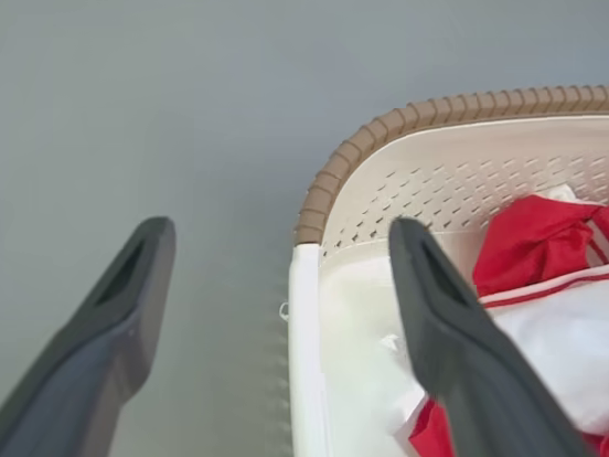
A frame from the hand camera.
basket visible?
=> Yes
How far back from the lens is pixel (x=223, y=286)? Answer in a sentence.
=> Pixel (x=223, y=286) is at a depth of 0.320 meters.
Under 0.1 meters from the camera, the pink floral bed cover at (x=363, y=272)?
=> The camera can't see the pink floral bed cover from here.
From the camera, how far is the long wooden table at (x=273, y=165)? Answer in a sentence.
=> There isn't a long wooden table in this view.
